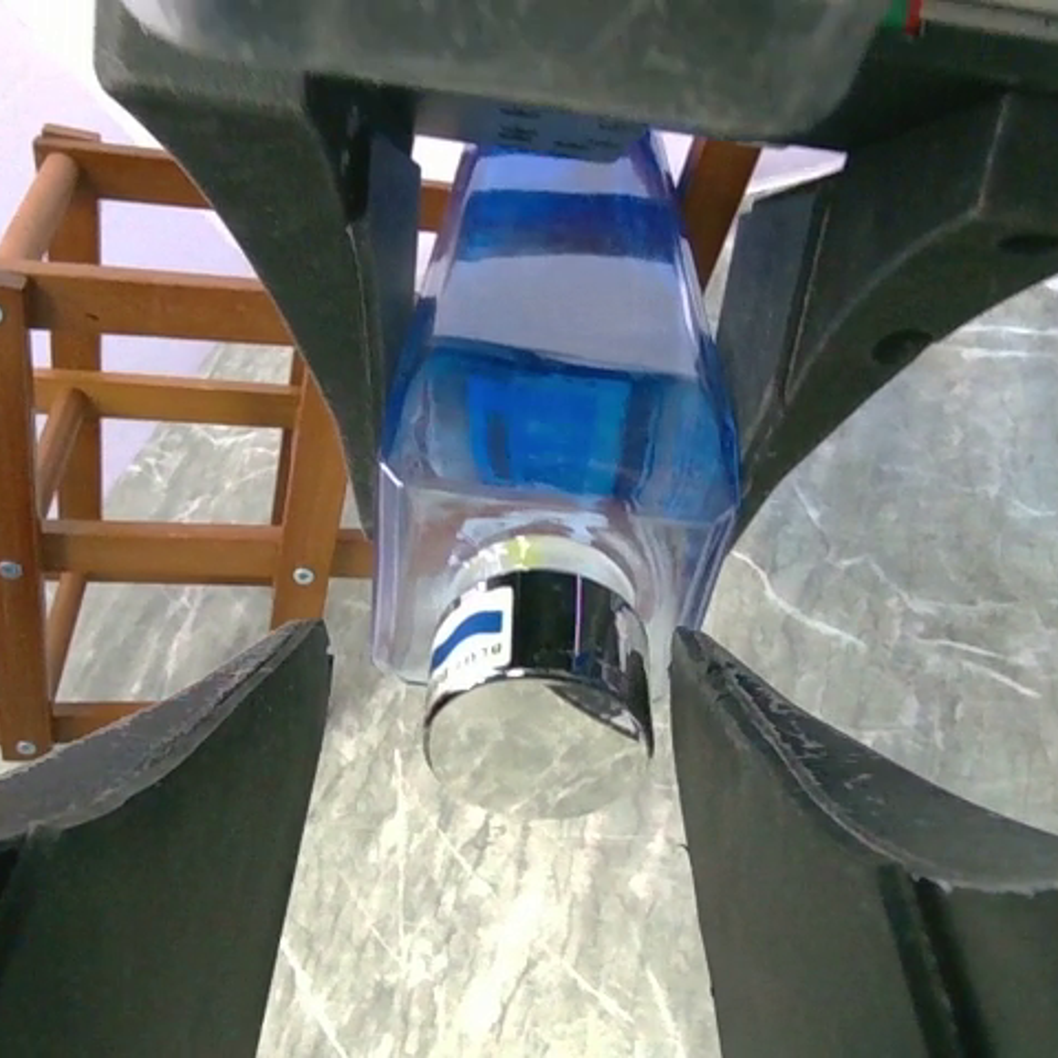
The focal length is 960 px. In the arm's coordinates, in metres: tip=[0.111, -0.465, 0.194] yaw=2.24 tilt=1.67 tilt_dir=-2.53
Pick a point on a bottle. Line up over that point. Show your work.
Bottle: at (556, 461)
Where the gripper would land: (498, 646)
Gap right in the image ~ 0.016 m
Gap up in the image ~ 0.024 m
Image right, in the arm's axes = (cos(yaw), sin(yaw)) = (cos(2.24), sin(2.24)) = (-0.620, 0.784)
Image up, in the arm's axes = (-sin(yaw), cos(yaw)) = (-0.784, -0.620)
Move = gap right * image right + gap up * image up = 0.016 * (-0.620, 0.784) + 0.024 * (-0.784, -0.620) = (-0.029, -0.002) m
Target = tip + move = (0.111, -0.465) + (-0.029, -0.002) = (0.082, -0.467) m
Distance to move = sqrt((-0.029)**2 + (-0.002)**2) = 0.029 m
Lined up to begin with (within 0.02 m)? 0.029 >= 0.02, so no
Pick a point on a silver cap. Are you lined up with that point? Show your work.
Silver cap: at (536, 721)
Where the gripper would land: (498, 646)
Gap right in the image ~ 0.008 m
Gap up in the image ~ -0.017 m
Image right, in the arm's axes = (cos(yaw), sin(yaw)) = (cos(2.24), sin(2.24)) = (-0.620, 0.784)
Image up, in the arm's axes = (-sin(yaw), cos(yaw)) = (-0.784, -0.620)
Move = gap right * image right + gap up * image up = 0.008 * (-0.620, 0.784) + (-0.017) * (-0.784, -0.620) = (0.008, 0.017) m
Target = tip + move = (0.111, -0.465) + (0.008, 0.017) = (0.119, -0.448) m
Distance to move = sqrt(0.008**2 + 0.017**2) = 0.019 m
Lined up (within 0.02 m)? 0.019 < 0.02, so yes
